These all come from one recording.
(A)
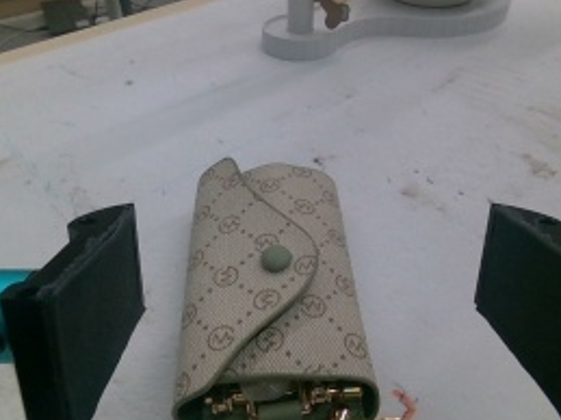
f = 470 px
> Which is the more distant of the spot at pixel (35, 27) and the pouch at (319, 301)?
the spot at pixel (35, 27)
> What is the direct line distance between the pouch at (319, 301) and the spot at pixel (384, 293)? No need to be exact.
46 millimeters
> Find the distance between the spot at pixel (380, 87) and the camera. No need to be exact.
321 millimeters
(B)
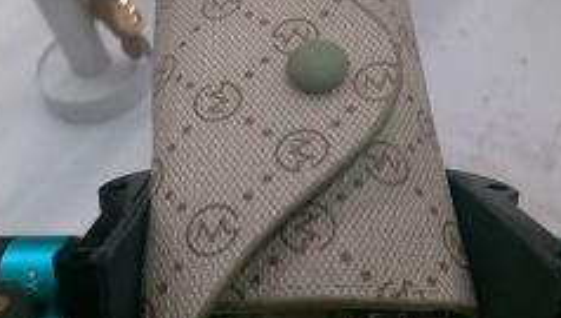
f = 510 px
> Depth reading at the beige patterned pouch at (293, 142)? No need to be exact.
92 millimeters
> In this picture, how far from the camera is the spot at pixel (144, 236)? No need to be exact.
91 millimeters
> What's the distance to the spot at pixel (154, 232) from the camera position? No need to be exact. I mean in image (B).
90 millimeters
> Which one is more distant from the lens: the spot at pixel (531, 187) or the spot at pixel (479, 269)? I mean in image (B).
the spot at pixel (531, 187)
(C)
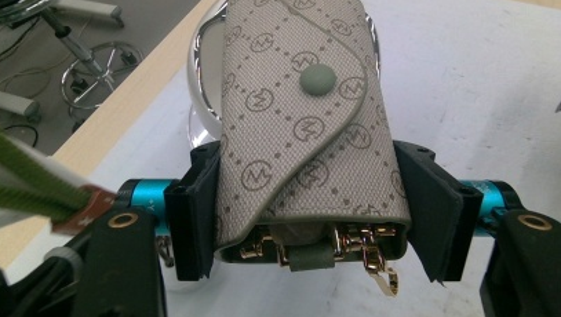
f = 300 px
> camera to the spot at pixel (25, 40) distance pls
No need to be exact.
1429 millimeters
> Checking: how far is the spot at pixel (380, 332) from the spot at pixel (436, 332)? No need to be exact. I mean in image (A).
21 millimeters
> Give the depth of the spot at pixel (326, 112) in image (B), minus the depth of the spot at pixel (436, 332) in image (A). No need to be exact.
-81 millimeters
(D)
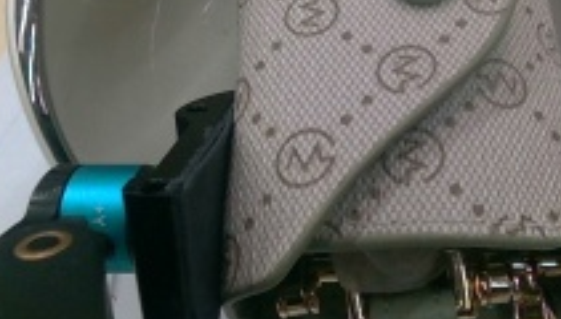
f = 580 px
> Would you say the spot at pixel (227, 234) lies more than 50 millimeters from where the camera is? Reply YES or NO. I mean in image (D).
YES
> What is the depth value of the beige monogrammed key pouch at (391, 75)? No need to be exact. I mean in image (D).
88 millimeters
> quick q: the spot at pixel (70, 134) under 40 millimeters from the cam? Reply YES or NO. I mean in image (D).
NO
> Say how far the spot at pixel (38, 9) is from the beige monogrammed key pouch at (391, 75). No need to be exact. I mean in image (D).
66 millimeters
